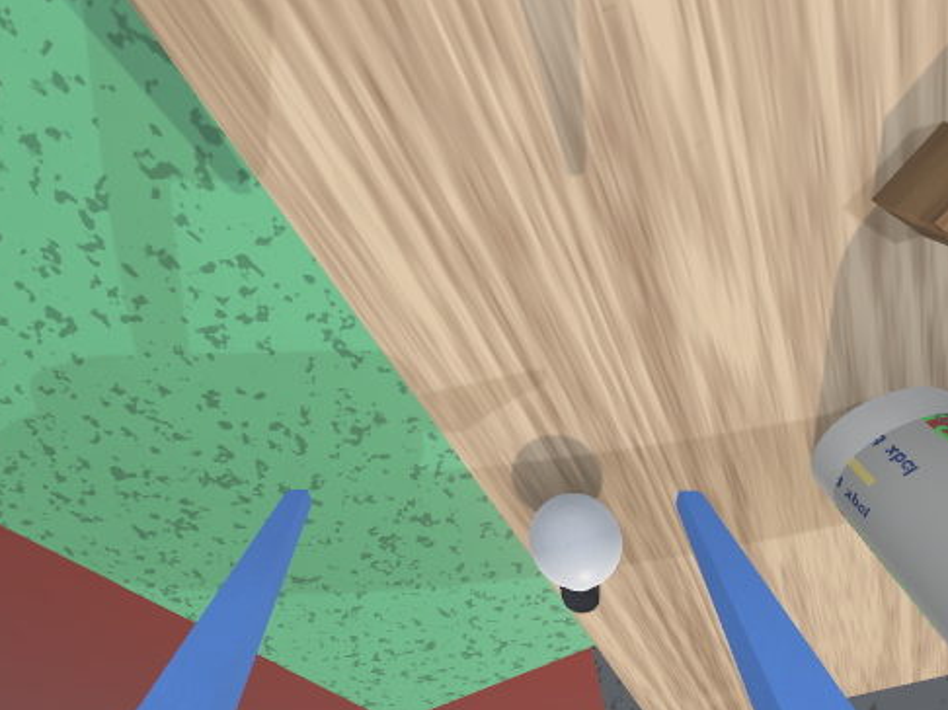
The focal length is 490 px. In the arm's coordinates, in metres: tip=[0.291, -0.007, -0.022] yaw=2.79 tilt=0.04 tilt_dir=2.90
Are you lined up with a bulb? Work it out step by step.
Bulb: at (576, 547)
Where the gripper would land: (483, 355)
Gap right in the picture ~ 0.031 m
Gap up in the picture ~ -0.062 m
Picture right, in the arm's axes = (cos(yaw), sin(yaw)) = (cos(2.79), sin(2.79)) = (-0.939, 0.344)
Picture up, in the arm's axes = (-sin(yaw), cos(yaw)) = (-0.344, -0.939)
Move = gap right * picture right + gap up * picture up = 0.031 * (-0.939, 0.344) + (-0.062) * (-0.344, -0.939) = (-0.008, 0.069) m
Target = tip + move = (0.291, -0.007) + (-0.008, 0.069) = (0.283, 0.062) m
Length of the move = sqrt((-0.008)**2 + 0.069**2) = 0.069 m
Lined up (within 0.02 m)? 0.069 >= 0.02, so no
